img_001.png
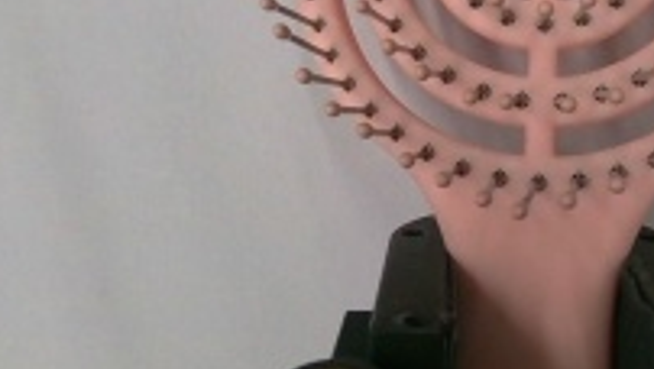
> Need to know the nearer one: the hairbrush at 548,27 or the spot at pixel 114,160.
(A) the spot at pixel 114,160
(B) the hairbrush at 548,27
B
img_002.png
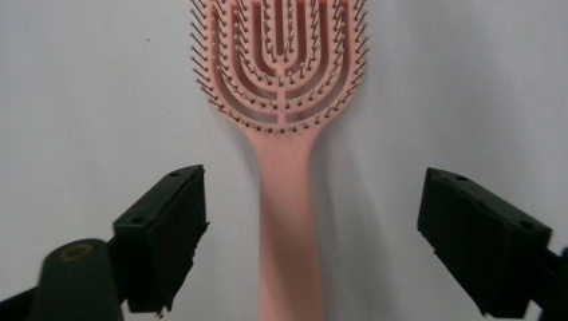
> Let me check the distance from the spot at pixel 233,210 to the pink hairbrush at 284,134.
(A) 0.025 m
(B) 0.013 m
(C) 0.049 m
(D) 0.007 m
C
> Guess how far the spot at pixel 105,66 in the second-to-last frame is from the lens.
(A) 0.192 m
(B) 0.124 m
B
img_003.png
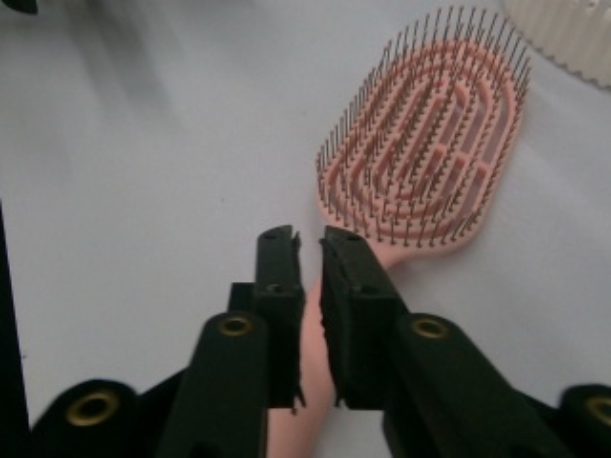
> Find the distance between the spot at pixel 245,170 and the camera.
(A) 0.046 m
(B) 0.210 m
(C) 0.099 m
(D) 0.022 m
B
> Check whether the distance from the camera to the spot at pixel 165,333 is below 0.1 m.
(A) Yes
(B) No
B
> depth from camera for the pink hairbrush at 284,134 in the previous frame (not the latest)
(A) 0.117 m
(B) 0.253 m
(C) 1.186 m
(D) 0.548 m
A
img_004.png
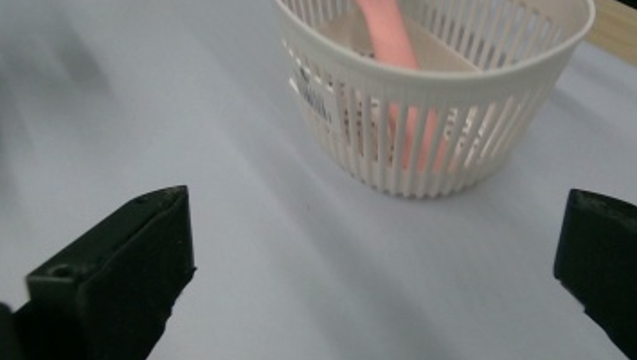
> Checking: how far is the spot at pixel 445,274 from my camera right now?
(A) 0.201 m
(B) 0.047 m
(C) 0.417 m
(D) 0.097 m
A
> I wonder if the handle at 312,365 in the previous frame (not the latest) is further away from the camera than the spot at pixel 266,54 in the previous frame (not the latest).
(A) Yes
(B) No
B
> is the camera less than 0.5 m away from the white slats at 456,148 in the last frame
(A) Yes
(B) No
A
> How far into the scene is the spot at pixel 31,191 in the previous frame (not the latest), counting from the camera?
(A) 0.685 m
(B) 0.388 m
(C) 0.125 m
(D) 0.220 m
D
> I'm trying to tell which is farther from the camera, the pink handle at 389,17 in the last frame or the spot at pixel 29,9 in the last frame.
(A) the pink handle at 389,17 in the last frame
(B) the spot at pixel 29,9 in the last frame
B
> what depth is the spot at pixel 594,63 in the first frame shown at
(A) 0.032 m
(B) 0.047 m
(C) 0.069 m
C
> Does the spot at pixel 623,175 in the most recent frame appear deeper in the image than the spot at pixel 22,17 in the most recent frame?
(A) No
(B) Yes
A
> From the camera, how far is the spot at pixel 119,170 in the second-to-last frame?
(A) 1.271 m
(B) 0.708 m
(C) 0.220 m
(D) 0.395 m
C
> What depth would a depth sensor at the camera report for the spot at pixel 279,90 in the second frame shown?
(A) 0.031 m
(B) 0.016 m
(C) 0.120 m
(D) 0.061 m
C
